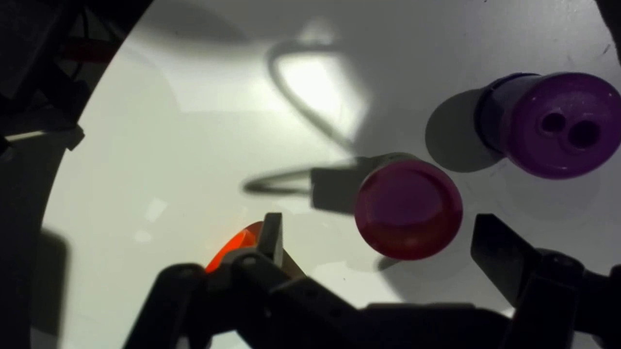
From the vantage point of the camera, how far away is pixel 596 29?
186mm

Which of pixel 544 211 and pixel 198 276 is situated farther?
pixel 544 211

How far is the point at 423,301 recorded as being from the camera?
0.246 metres

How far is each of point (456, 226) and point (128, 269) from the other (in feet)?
0.793

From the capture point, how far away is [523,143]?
15.4cm

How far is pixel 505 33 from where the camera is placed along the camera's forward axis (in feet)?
0.632

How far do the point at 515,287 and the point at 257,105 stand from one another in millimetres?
168

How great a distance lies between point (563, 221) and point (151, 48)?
277mm

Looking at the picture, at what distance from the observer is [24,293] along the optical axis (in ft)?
0.987

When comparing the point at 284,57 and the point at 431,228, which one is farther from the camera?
the point at 284,57

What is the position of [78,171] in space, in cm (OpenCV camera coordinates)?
(-17.0, -0.4, 26.0)

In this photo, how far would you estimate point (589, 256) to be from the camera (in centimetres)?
22.1

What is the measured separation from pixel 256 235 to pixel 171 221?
6.7cm

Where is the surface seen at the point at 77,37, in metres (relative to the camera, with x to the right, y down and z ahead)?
(-0.146, -0.087, 0.222)

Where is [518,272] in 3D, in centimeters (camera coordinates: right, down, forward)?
(7.3, 3.4, 12.6)

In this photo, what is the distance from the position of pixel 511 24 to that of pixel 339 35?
0.303ft

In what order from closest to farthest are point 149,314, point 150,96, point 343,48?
point 149,314
point 343,48
point 150,96

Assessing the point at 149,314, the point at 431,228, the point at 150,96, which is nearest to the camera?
the point at 149,314

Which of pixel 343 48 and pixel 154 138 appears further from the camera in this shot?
pixel 154 138

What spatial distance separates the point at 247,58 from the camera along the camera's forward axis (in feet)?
0.713

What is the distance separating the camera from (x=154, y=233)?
264 millimetres

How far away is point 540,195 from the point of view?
215 millimetres

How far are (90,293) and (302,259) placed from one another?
0.181 m
